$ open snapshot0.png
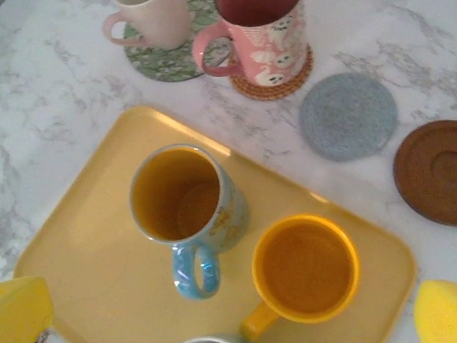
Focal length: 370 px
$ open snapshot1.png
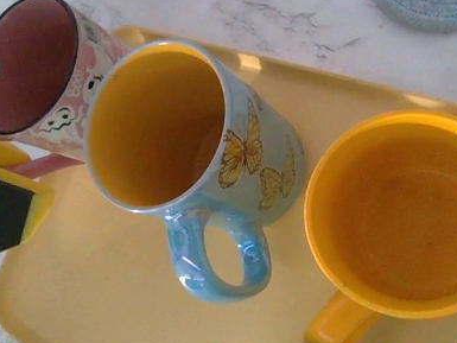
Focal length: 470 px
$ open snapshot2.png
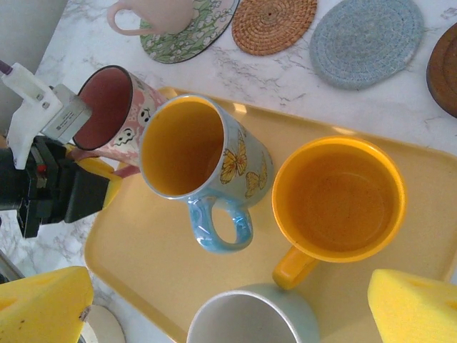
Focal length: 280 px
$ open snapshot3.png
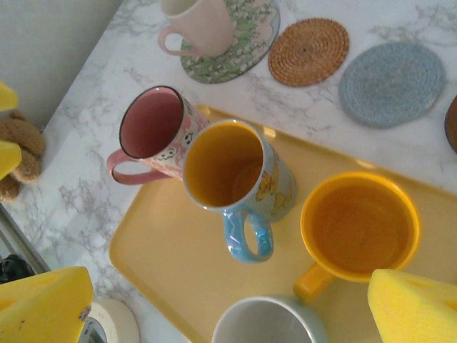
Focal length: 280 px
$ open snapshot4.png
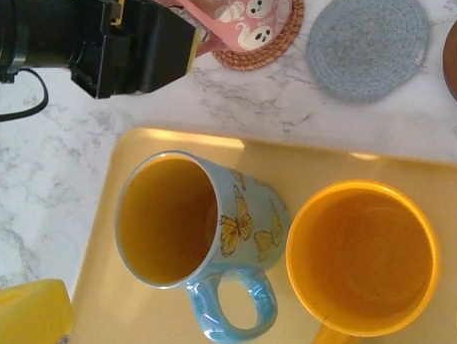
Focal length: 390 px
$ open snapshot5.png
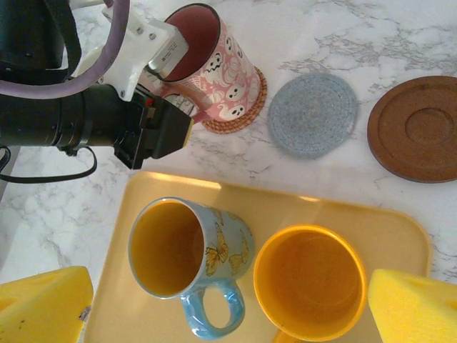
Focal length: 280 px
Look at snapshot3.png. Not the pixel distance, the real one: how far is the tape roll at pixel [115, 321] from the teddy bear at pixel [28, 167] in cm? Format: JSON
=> {"answer_cm": 37.6}
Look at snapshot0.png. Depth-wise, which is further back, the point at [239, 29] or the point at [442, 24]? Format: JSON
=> {"answer": "point at [442, 24]"}
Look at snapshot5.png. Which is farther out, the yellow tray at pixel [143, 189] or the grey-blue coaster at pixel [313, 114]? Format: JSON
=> {"answer": "yellow tray"}
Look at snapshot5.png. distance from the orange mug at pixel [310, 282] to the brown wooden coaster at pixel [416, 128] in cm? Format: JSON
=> {"answer_cm": 18.7}
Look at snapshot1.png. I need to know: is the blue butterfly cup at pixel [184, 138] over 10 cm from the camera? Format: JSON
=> {"answer": true}
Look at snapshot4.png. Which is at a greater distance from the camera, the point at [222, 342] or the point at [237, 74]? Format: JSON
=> {"answer": "point at [237, 74]"}
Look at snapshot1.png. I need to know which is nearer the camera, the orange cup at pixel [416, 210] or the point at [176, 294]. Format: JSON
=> {"answer": "orange cup at pixel [416, 210]"}
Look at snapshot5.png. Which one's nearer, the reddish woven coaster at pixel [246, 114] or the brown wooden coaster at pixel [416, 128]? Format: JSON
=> {"answer": "brown wooden coaster"}
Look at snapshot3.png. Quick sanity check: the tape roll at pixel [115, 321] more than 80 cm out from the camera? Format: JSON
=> {"answer": false}
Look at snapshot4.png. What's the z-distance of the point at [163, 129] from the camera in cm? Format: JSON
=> {"answer_cm": 41.0}
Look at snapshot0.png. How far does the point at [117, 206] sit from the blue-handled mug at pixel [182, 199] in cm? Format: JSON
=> {"answer_cm": 8.7}
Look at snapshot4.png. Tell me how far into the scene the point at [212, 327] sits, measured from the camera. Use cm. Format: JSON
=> {"answer_cm": 24.0}
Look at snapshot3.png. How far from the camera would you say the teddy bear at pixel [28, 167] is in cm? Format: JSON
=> {"answer_cm": 54.8}
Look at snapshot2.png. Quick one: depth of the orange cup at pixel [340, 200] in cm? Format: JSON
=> {"answer_cm": 25.9}
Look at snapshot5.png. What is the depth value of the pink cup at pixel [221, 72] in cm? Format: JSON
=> {"answer_cm": 29.2}
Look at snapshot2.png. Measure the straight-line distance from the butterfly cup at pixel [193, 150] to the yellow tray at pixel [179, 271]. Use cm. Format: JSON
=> {"answer_cm": 14.2}
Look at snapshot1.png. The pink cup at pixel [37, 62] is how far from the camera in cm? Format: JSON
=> {"answer_cm": 30.2}
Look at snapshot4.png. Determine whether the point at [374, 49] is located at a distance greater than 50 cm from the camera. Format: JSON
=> {"answer": false}
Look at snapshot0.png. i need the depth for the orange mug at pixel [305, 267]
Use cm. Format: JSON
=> {"answer_cm": 36.8}
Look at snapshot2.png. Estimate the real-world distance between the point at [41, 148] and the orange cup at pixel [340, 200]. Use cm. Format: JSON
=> {"answer_cm": 28.4}
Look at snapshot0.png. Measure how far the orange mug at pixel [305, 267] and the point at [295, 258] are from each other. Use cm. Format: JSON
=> {"answer_cm": 1.3}
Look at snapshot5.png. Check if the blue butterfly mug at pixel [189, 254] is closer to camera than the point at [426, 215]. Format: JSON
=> {"answer": false}
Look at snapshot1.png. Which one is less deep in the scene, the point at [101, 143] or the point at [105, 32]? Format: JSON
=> {"answer": "point at [101, 143]"}
